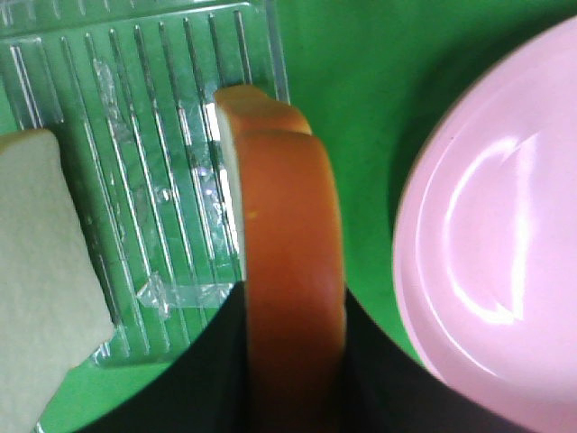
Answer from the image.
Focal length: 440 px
What depth would a depth sensor at the camera report for the toy bread slice near (293, 271)? Use a full sentence.

The toy bread slice near (293, 271) lies at roughly 8.2cm from the camera.

Any idea how far the toy bread slice near (293, 271) is from the spot at (141, 302)? Use a full sentence.

The Euclidean distance from the toy bread slice near (293, 271) to the spot at (141, 302) measures 17.3cm.

From the spot at (524, 393), how far is the spot at (370, 221)? Use a full sentence.

In the real scene, the spot at (524, 393) and the spot at (370, 221) are separated by 11.9cm, point to point.

